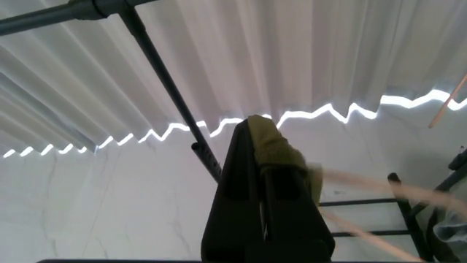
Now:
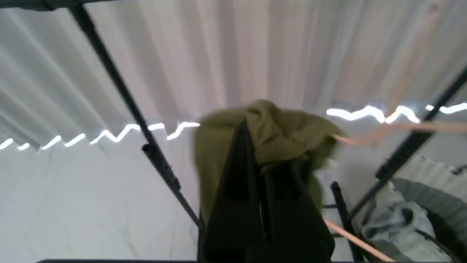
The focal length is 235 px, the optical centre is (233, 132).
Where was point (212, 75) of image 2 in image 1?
[252, 68]
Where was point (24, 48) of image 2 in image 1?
[79, 58]
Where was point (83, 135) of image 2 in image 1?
[131, 135]
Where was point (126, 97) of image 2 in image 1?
[176, 97]
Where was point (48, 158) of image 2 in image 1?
[104, 157]
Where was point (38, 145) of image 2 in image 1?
[94, 144]
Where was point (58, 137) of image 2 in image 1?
[111, 137]
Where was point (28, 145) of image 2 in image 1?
[85, 148]
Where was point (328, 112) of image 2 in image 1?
[383, 100]
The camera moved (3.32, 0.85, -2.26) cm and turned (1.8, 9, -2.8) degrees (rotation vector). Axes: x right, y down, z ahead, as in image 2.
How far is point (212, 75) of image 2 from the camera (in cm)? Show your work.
In image 1: (252, 68)
Lens distortion: small
Without the rotation = (252, 68) rotated by (-1.8, -9, 2.8) degrees = (218, 76)
Shift in x = 218 - 212 = 6 px, too small to triangulate
Depth: about 130.6 cm
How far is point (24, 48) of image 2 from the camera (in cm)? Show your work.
In image 1: (79, 58)
Lens distortion: too large to triangulate
Depth: about 108.0 cm
